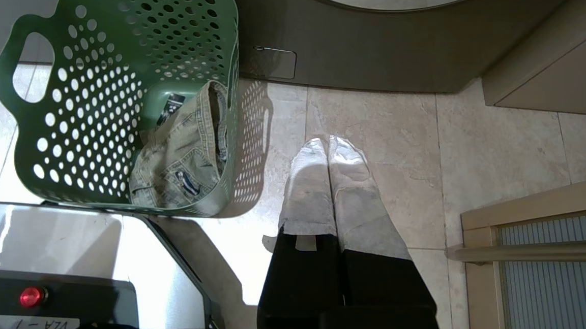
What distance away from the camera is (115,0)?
56.2cm

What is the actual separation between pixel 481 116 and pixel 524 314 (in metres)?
0.480

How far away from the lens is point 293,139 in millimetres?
784

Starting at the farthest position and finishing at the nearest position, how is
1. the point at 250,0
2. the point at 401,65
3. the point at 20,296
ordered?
the point at 401,65, the point at 250,0, the point at 20,296

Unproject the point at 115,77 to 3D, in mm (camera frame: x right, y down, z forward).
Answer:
(-354, -173, 644)

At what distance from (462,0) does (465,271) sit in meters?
0.558

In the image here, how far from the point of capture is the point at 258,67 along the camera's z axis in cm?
74.8

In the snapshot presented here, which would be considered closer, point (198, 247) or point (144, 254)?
point (144, 254)

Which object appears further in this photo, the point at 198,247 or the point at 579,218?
the point at 198,247

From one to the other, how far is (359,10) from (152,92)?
50.5cm

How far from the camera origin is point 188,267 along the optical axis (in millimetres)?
479

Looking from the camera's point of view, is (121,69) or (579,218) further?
(121,69)

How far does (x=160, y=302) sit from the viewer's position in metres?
0.449

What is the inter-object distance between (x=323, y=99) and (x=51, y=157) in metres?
0.568

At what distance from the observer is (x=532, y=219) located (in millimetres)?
537

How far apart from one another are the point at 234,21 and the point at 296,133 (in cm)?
31.3

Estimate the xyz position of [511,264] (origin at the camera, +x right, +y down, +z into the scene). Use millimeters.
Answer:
(406, 186, 596)

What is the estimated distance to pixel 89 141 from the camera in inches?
22.68

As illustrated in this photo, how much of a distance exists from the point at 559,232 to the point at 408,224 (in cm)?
29.3

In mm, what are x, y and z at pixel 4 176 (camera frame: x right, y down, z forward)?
(-632, 28, 713)

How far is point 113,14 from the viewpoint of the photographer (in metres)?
0.582

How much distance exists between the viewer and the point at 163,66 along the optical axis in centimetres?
73.4

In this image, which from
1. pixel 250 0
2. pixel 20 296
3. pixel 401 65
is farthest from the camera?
pixel 401 65
